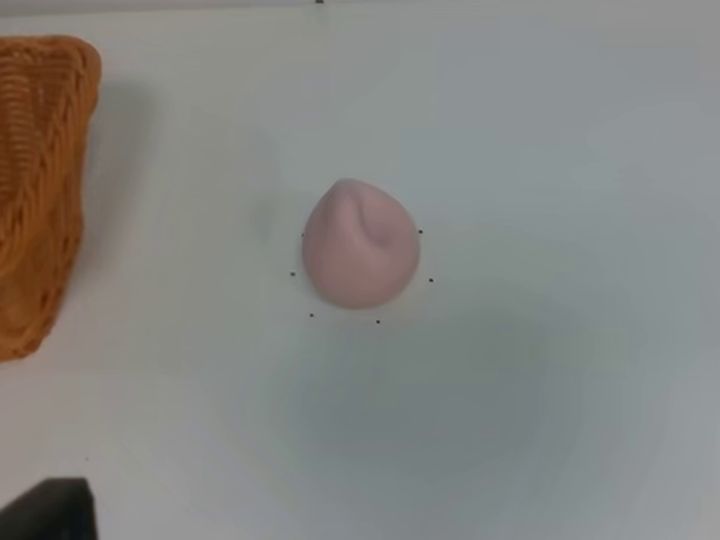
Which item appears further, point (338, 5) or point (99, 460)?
point (338, 5)

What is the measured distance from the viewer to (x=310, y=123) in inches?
23.79

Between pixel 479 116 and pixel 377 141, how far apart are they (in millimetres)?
67

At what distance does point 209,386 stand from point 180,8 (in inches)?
14.52

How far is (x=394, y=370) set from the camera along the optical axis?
0.461 metres

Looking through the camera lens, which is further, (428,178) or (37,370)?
(428,178)

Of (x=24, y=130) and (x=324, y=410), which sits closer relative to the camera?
(x=324, y=410)

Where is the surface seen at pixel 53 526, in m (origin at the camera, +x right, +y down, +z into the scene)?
(-0.032, 0.027, 0.102)

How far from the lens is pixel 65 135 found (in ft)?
1.548

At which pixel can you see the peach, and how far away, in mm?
(361, 246), 480 mm

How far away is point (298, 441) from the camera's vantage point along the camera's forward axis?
439mm

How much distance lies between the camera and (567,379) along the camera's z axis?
448 mm

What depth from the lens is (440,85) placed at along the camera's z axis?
24.44 inches

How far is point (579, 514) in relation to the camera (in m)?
0.400

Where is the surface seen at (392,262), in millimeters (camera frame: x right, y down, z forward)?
(17, -4, 493)

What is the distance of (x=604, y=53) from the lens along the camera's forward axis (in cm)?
63.0

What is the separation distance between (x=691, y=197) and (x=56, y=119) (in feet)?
1.114

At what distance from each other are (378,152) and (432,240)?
0.279 ft
